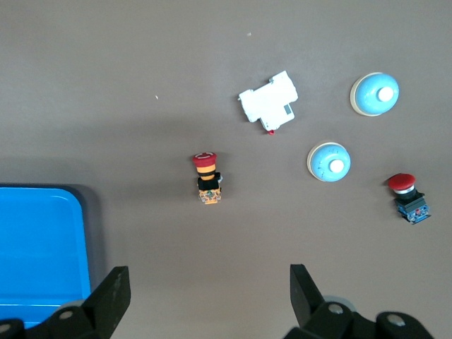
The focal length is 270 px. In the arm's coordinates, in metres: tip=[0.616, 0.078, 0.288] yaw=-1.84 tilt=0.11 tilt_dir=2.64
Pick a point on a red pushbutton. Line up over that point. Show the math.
Red pushbutton: pixel (408, 195)
Going straight down, the gripper lands at: (223, 167)
Error right in the image ≈ 0.291 m
Error up in the image ≈ -0.041 m
Image right, in the arm's axes = (cos(yaw), sin(yaw)) = (cos(-1.84), sin(-1.84)) = (-0.266, -0.964)
Image up, in the arm's axes = (-sin(yaw), cos(yaw)) = (0.964, -0.266)
Move = error right * image right + error up * image up = 0.291 * (-0.266, -0.964) + (-0.041) * (0.964, -0.266) = (-0.117, -0.270) m
Target = tip + move = (0.616, 0.078) + (-0.117, -0.270) = (0.499, -0.192) m
Distance to move = sqrt((-0.117)^2 + (-0.270)^2) = 0.294 m
Lined up already (within 0.02 m)? 0.294 >= 0.02, so no
